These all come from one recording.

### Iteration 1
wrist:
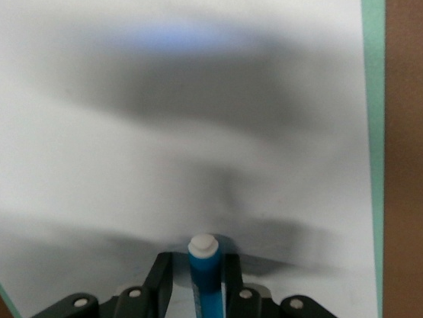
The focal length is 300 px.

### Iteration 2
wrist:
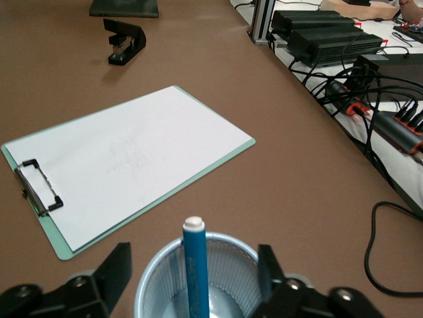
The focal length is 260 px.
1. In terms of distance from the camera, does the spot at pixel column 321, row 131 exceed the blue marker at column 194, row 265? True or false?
True.
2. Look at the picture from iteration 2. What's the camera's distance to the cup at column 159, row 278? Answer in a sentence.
That's 180 millimeters.
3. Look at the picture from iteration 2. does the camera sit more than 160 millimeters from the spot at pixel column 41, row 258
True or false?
True.
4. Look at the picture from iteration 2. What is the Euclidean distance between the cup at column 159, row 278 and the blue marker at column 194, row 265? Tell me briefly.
Estimated: 32 millimeters.
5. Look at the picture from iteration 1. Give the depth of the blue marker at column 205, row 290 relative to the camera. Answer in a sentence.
That's 146 millimeters.
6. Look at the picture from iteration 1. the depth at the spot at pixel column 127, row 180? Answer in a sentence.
I'd say 145 millimeters.
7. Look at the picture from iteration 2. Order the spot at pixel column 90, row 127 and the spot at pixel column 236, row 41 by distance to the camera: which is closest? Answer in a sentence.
The nearer one is the spot at pixel column 90, row 127.
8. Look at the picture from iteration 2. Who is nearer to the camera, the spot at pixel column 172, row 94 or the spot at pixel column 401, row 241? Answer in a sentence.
The spot at pixel column 401, row 241 is in front.
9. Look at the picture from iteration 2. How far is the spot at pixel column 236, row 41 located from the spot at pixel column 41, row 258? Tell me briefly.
Estimated: 703 millimeters.
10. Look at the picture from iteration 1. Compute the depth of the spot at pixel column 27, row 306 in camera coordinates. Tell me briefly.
Close to 181 millimeters.
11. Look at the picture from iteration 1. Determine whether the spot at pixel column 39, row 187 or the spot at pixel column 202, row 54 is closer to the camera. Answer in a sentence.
It's the spot at pixel column 202, row 54.
